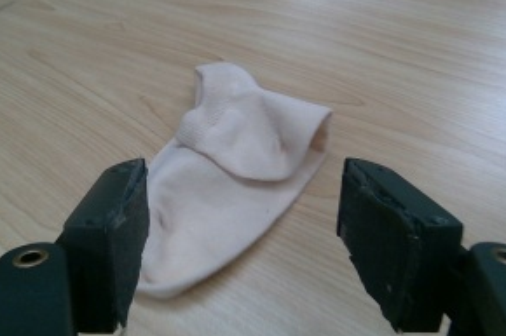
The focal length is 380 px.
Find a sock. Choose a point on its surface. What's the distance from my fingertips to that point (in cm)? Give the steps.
Where the fingertips would meet: pixel (243, 188), depth ≈ 11.2 cm
Sock: pixel (231, 171), depth ≈ 19.3 cm
Ahead = object depth - fingertip depth = 19.3 - 11.2 = 8.1 cm
Right of the fingertips ≈ 0.0 cm
Down from the fingertips ≈ -0.4 cm
Straight-line distance = √(ahead² + right² + down²) = √(8.1² + 0.0² + (-0.4)²) = 8.1 cm
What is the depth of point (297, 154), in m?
0.19
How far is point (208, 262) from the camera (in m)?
0.17
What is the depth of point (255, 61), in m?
0.25
